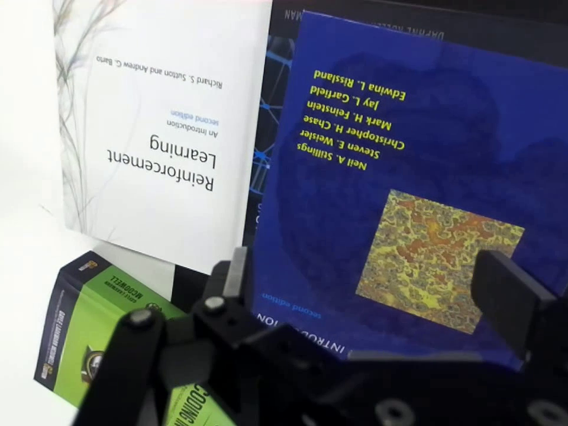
Question: Distance of the spot at pixel (513, 33) from camera < 0.097 m? Write 1 for yes and 0 for no.
Answer: 0

Question: Check whether the distance from the camera to the spot at pixel (417, 176) is below 0.1 m. Write 1 for yes and 0 for no.
Answer: 0

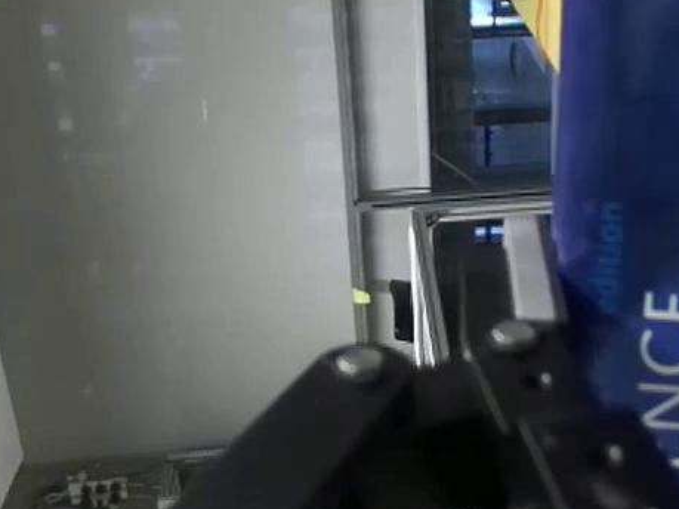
Question: Distance of the spot at pixel (93, 151) from camera < 2.2 m? Write 1 for yes and 0 for no.
Answer: 0

Question: Check whether the distance from the camera to the spot at pixel (619, 323) is below 0.3 m. Write 1 for yes and 0 for no.
Answer: 1

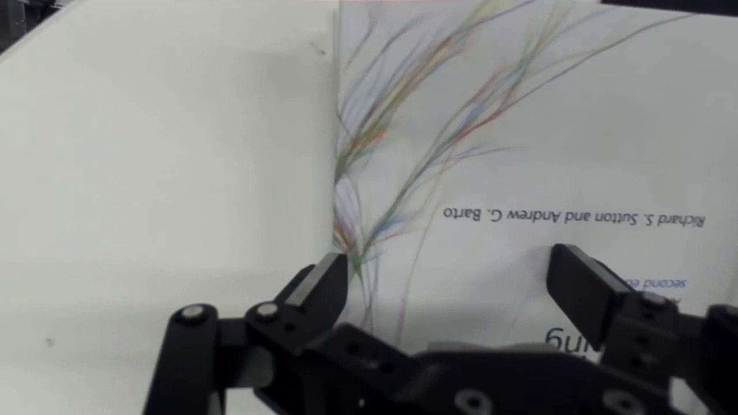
Question: Distance of the spot at pixel (158, 295) from camera < 0.3 m? Write 1 for yes and 0 for no.
Answer: 1

Question: Check whether the distance from the camera to the spot at pixel (486, 211) is below 0.07 m. Write 1 for yes and 0 for no.
Answer: 0

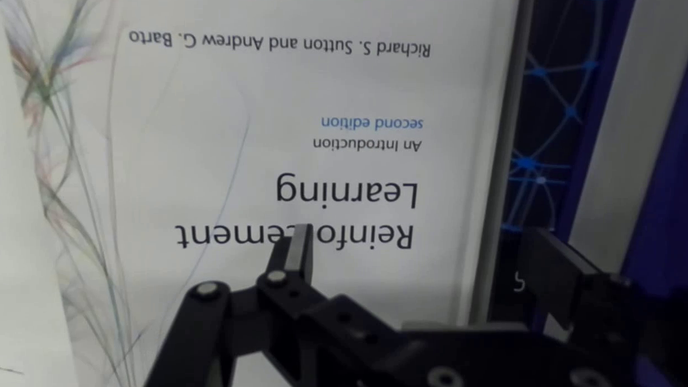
Question: Distance of the spot at pixel (63, 232) from camera < 0.3 m? Write 1 for yes and 0 for no.
Answer: 1

Question: Check whether the distance from the camera to the spot at pixel (82, 269) is below 0.39 m. Write 1 for yes and 0 for no.
Answer: 1

